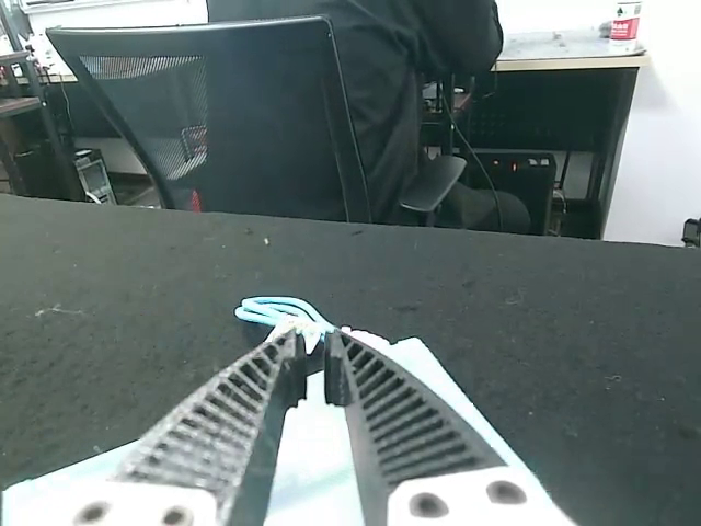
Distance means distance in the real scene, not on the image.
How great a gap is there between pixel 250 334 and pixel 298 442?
0.307 feet

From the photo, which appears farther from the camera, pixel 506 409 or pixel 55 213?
pixel 55 213

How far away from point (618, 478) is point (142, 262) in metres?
0.357

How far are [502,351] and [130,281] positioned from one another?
280 millimetres

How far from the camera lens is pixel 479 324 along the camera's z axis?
306 mm

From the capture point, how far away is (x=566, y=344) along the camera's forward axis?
284 mm

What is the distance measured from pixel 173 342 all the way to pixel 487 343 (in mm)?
197

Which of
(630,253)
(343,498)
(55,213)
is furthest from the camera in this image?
(55,213)

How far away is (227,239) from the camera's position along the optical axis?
1.402ft

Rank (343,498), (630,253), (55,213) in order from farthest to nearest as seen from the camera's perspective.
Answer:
(55,213)
(630,253)
(343,498)

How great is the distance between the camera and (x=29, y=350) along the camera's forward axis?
332mm

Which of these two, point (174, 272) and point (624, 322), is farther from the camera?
point (174, 272)

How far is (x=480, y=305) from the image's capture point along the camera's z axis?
0.321 m

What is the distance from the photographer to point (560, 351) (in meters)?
0.281

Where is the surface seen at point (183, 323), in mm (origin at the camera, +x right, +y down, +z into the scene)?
(-108, 43, 337)

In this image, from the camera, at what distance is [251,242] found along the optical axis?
419 mm

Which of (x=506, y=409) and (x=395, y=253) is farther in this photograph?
(x=395, y=253)

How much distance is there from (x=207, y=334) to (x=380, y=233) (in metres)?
0.162

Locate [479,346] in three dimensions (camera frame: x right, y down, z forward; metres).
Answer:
(0.079, 0.051, 0.290)

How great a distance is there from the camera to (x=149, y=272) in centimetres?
39.8

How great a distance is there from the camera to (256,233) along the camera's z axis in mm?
431

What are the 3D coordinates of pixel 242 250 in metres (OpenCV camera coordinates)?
(-0.084, -0.008, 0.410)

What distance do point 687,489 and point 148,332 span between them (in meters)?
0.307
